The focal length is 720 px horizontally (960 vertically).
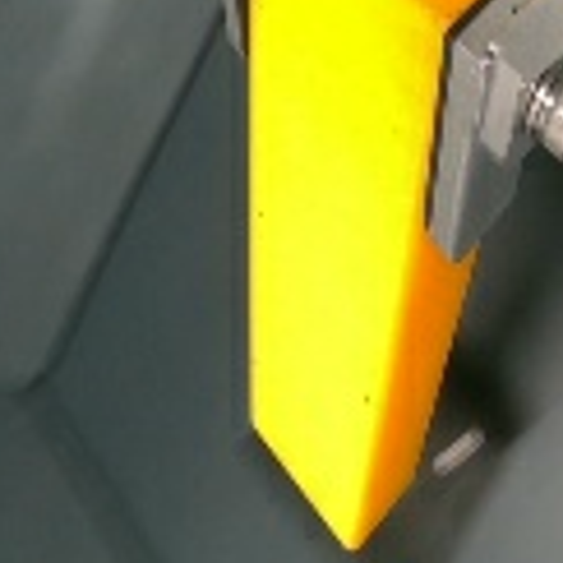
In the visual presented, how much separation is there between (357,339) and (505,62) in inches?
3.31

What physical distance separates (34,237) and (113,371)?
9.1 cm

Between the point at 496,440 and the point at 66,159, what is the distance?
322mm

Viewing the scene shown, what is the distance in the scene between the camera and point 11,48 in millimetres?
488

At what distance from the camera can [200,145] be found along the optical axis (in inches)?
19.91

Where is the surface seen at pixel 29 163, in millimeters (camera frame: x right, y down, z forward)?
(-175, -62, 512)

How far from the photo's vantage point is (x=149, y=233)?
0.53 meters

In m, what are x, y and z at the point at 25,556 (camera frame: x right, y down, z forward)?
(-0.174, 0.141, 0.508)

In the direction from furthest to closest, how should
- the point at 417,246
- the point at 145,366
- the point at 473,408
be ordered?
the point at 145,366 > the point at 473,408 > the point at 417,246

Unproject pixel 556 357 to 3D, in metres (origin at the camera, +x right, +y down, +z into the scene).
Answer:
(0.149, 0.031, 0.383)

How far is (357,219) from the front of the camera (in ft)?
0.51

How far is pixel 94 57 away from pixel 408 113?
0.41m

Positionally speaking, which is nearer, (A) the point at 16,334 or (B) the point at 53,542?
(B) the point at 53,542

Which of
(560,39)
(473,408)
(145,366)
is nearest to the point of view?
(560,39)

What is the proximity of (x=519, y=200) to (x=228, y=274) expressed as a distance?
0.640 ft

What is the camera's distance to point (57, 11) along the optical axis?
0.48 metres

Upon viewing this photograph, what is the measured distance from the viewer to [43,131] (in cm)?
50.6

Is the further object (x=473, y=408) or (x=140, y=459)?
(x=140, y=459)

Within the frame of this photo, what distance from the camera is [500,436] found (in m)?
0.40

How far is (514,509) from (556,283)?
0.10m

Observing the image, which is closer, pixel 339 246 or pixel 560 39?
pixel 560 39

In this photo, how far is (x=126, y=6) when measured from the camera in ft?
1.60

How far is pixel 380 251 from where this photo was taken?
15.2 centimetres
